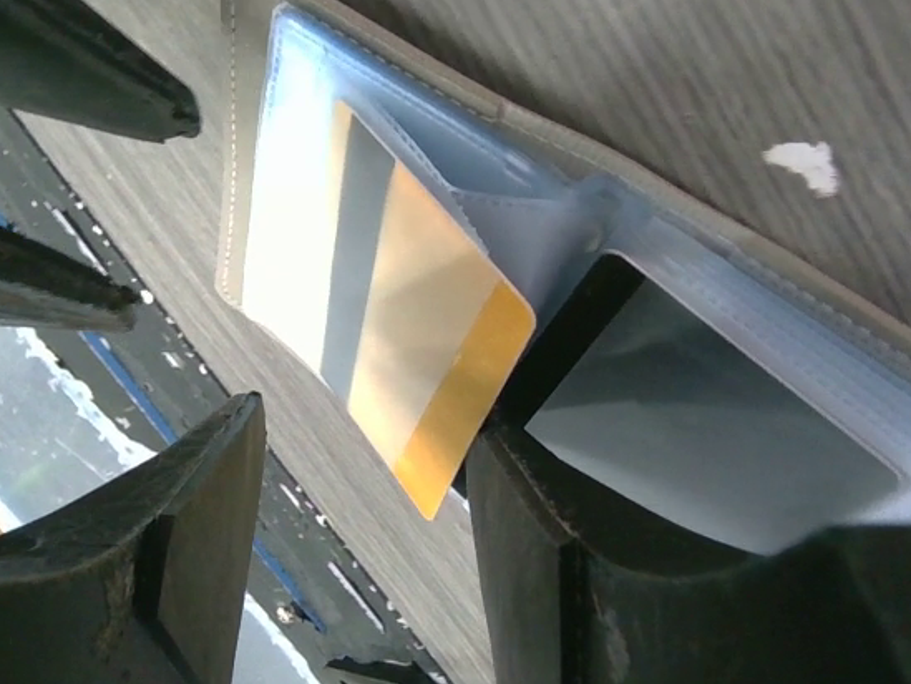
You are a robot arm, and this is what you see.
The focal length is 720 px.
left or right the card holder at pixel (711, 417): Right
